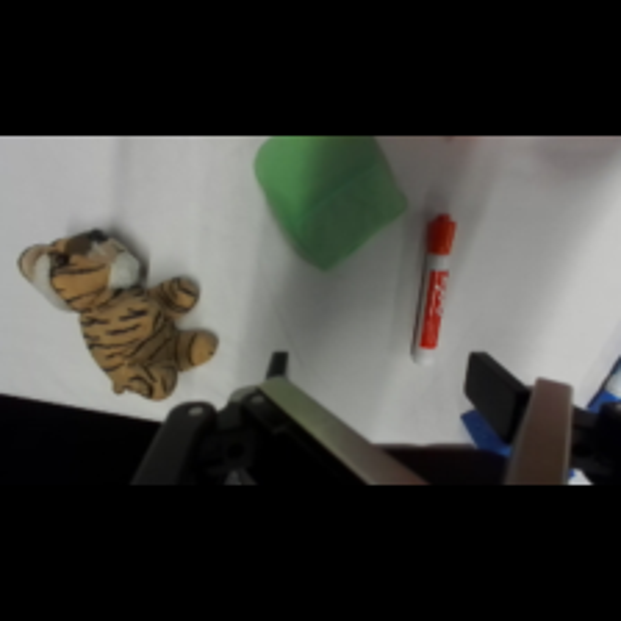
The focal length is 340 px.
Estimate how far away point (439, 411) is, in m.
0.32
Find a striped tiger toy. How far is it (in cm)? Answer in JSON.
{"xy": [131, 331], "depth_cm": 22.6}
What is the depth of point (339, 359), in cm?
30.7
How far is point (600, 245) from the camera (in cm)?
26.7
